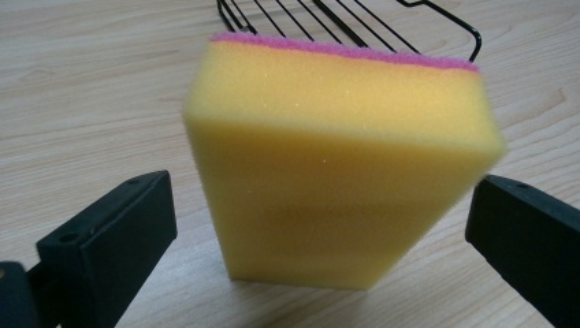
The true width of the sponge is 6.7 centimeters.
